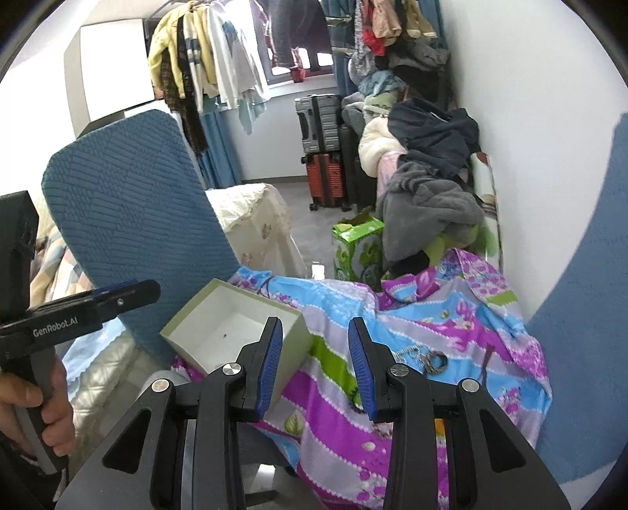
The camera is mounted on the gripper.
The spot at pixel [243, 268] vs the cloth at [451, 314]: is the first one nearer the camera? Return JSON.
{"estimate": false}
i need the depth for the spot at pixel [386, 309]
(Unit: mm) Return JSON.
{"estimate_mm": 700}
Kindly provide the distance between the spot at pixel [381, 407] and the cloth at [451, 314]. (Unit: mm) Return JSON.
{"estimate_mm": 549}
what depth is the spot at pixel [487, 179] at
(Unit: mm) Return JSON.
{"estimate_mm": 680}
In terms of depth, which comes first from the camera: the spot at pixel [249, 79] or the spot at pixel [381, 407]? Return JSON.
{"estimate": "spot at pixel [381, 407]"}
